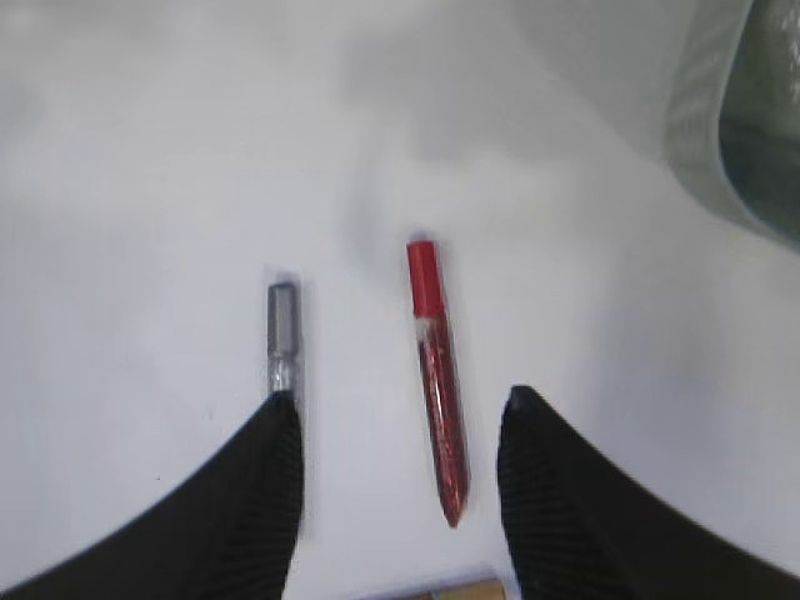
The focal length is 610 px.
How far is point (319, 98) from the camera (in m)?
0.26
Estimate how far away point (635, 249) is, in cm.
25.4
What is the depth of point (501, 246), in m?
0.26
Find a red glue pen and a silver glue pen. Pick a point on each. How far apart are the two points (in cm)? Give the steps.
Red glue pen: pixel (434, 374), depth ≈ 26.0 cm
Silver glue pen: pixel (281, 336), depth ≈ 26.8 cm
Offset in the image plane ≈ 6.8 cm
Depth offset = 26.8 - 26.0 = 0.8 cm
Distance = sqrt(offset in the image plane^2 + depth offset^2) = sqrt(6.8^2 + 0.8^2) = 6.8 cm
